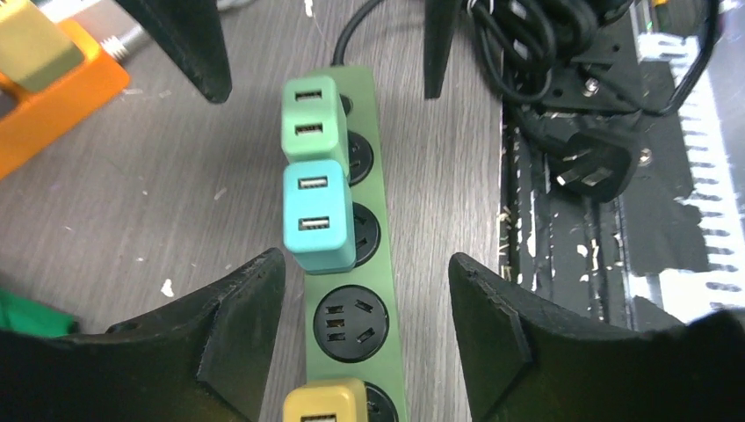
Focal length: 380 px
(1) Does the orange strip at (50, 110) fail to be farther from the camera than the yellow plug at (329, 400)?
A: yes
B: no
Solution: B
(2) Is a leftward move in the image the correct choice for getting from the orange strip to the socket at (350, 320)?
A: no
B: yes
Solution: A
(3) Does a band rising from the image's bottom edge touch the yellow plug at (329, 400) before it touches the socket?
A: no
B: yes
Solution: B
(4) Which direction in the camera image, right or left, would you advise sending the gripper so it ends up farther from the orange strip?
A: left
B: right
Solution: B
